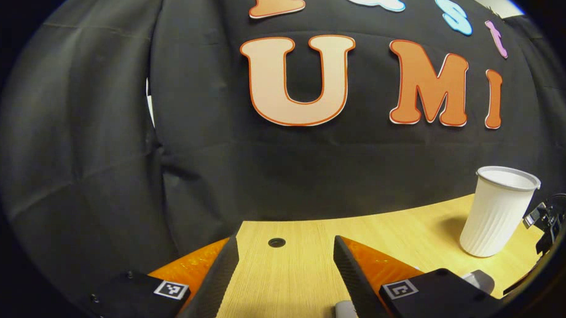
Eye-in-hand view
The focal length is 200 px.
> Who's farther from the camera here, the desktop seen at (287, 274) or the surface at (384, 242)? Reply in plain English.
For the desktop seen at (287, 274) versus the surface at (384, 242), the deeper object is the surface at (384, 242).
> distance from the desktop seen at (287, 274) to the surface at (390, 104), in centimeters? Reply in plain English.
As the crow flies, the desktop seen at (287, 274) to the surface at (390, 104) is 57.0 centimeters.
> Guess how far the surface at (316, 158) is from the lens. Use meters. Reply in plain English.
Measured from the camera, the surface at (316, 158) is 0.530 meters away.
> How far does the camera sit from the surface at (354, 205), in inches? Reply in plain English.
The surface at (354, 205) is at a depth of 22.5 inches.
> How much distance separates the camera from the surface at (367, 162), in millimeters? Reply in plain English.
The surface at (367, 162) is at a depth of 521 millimeters.
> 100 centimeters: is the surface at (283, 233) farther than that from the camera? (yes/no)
No.
